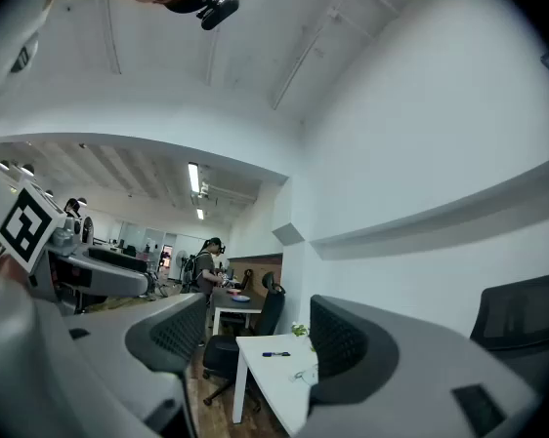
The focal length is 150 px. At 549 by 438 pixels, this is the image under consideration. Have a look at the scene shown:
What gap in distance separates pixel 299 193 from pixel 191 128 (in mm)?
1240

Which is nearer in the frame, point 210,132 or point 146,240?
point 210,132

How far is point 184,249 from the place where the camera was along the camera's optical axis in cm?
439.0

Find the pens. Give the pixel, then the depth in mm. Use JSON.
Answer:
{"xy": [275, 354], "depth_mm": 601}

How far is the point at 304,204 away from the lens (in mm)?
1362

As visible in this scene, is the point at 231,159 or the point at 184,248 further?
the point at 184,248

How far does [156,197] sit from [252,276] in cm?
459.1

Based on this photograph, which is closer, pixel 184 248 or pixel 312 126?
pixel 312 126

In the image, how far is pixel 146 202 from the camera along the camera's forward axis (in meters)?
4.212

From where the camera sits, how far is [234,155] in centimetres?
130.8

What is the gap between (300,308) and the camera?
106.2 cm

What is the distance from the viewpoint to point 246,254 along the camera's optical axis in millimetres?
3215

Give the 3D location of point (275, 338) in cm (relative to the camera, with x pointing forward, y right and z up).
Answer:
(80.3, 2.4, -77.5)

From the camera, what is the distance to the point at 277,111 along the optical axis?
1746 mm

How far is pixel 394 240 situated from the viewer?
0.738m

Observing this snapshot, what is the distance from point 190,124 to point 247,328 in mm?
3301

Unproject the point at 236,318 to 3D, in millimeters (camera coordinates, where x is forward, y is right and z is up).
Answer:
(1337, -380, -1052)

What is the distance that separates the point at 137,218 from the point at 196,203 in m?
2.489
